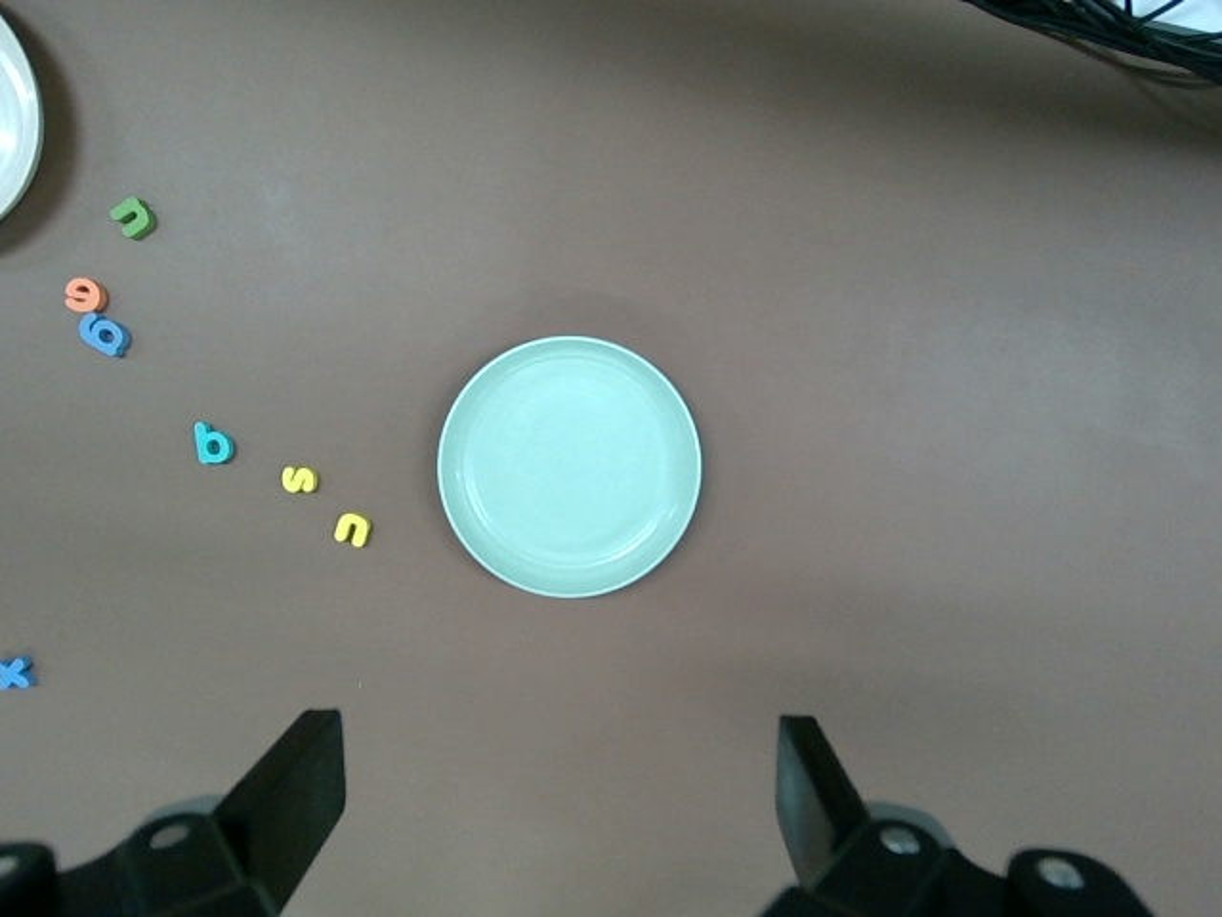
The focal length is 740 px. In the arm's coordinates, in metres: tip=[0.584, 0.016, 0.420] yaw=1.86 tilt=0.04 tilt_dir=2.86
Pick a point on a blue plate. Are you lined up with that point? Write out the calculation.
Blue plate: pixel (569, 444)
Spot straight below the gripper: (586, 492)
Gap right in the image ≈ -0.013 m
Gap up in the image ≈ 0.038 m
Image right, in the arm's axes = (cos(yaw), sin(yaw)) = (cos(1.86), sin(1.86)) = (-0.285, 0.958)
Image up, in the arm's axes = (-sin(yaw), cos(yaw)) = (-0.958, -0.285)
Move = gap right · image right + gap up · image up = -0.013 · (-0.285, 0.958) + 0.038 · (-0.958, -0.285) = (-0.033, -0.023) m
Goal = tip + move = (0.584, 0.016) + (-0.033, -0.023) = (0.551, -0.007) m
Length of the move = √((-0.033)² + (-0.023)²) = 0.040 m
Lined up (within 0.02 m)? 0.040 ≥ 0.02, so no
